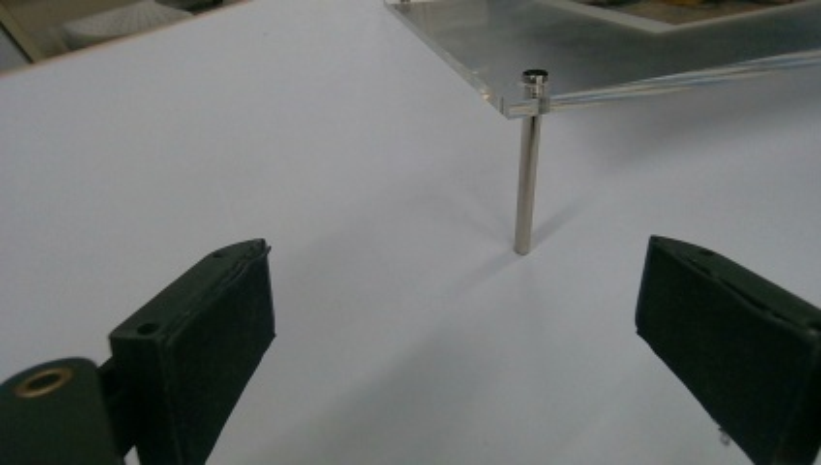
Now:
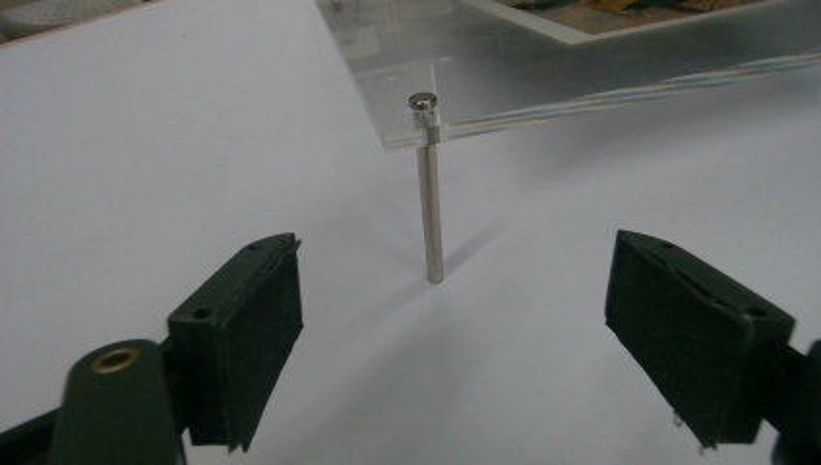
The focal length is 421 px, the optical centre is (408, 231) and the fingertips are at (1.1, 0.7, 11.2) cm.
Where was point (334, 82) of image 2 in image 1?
[409, 76]
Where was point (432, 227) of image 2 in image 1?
[526, 198]
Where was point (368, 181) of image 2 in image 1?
[450, 164]
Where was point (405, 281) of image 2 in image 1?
[491, 253]
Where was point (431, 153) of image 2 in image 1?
[537, 124]
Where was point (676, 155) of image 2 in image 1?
[750, 144]
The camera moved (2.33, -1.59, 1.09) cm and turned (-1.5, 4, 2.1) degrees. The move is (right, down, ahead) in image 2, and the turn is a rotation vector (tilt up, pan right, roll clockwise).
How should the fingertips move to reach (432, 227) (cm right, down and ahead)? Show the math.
Match in image 1: (526, 198)
Lens distortion: small
Without the rotation = (526, 198) rotated by (1.5, -4, -2.1) degrees = (494, 184)
Shift in x = 494 - 432 = 62 px
Pixels from centre = 494 - 408 = 86 px
Depth = (focal length * move right - pixels from centre * move ahead) / shift = (421 * 2.33 - 86 * 1.09) / 62 = (980.93 - 93.74) / 62 = 887.19 / 62 = 14.3 cm
Right of the camera = (x - centre x) * depth / focal length = (432 - 408) * 14.3 / 421 = 0.8 cm
Down from the camera = (y - centre y) * depth / focal length = (227 - 231) * 14.3 / 421 = -0.1 cm
From the fingertips = (right, down, depth) - fingertips = (0.8, -0.1, 14.3) - (1.1, 0.7, 11.2) = (-0.3, -0.8, 3.1) cm
Would the fingertips close on that exact spot? no
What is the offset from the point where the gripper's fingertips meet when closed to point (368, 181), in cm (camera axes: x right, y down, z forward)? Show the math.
Match in image 1: (450, 164)
Lens distortion: small
Without the rotation = (450, 164) rotated by (1.5, -4, -2.1) degrees = (418, 152)
Shift in x = 418 - 368 = 50 px
Pixels from centre = 418 - 408 = 10 px
Depth = (focal length * move right - pixels from centre * move ahead) / shift = (421 * 2.33 - 10 * 1.09) / 50 = (980.93 - 10.9) / 50 = 970.03 / 50 = 19.4 cm
Right of the camera = (x - centre x) * depth / focal length = (368 - 408) * 19.4 / 421 = -1.8 cm
Down from the camera = (y - centre y) * depth / focal length = (181 - 231) * 19.4 / 421 = -2.3 cm
From the fingertips = (right, down, depth) - fingertips = (-1.8, -2.3, 19.4) - (1.1, 0.7, 11.2) = (-2.9, -3.0, 8.2) cm
Would the fingertips close on that exact spot? no
